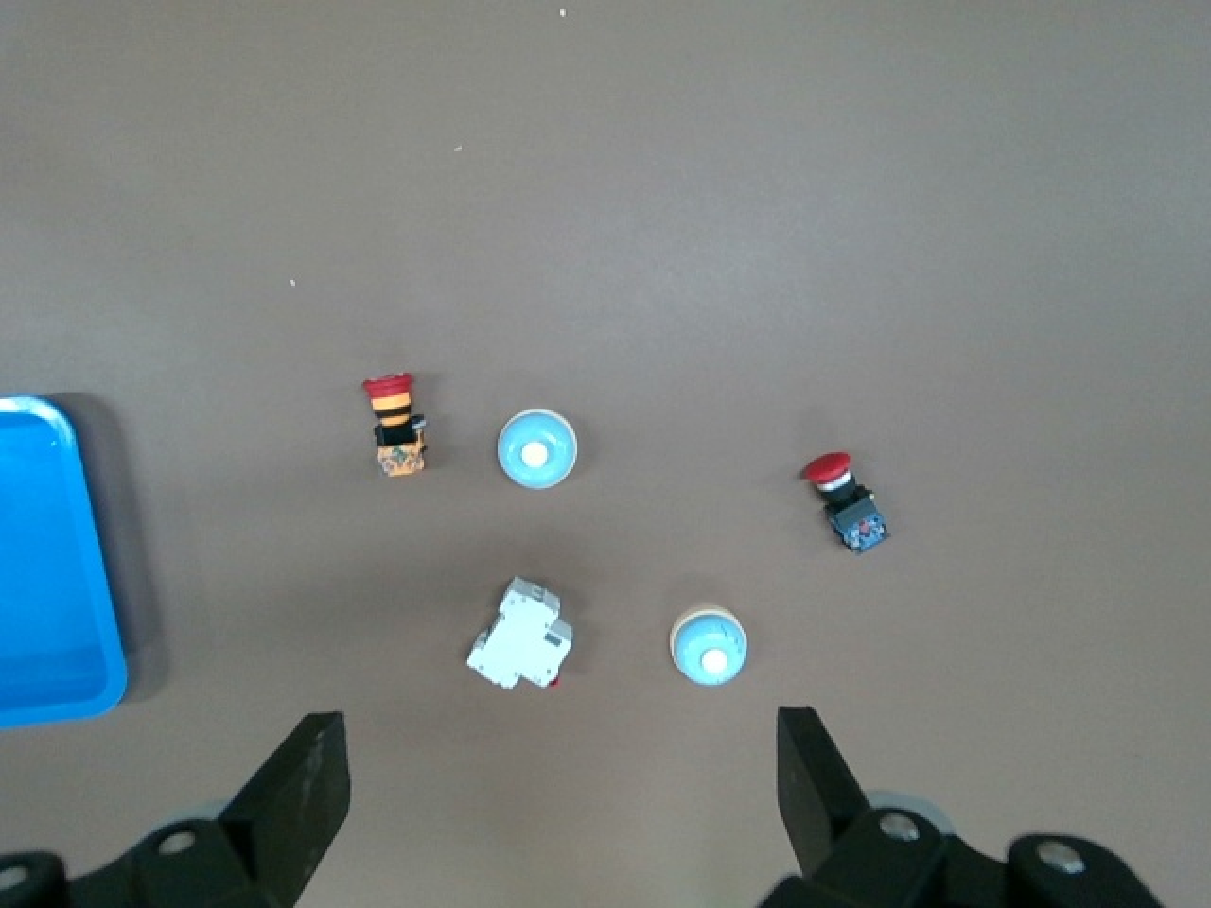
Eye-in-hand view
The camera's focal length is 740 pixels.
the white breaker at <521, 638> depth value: 59 cm
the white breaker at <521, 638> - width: 6 cm
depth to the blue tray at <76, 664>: 61 cm
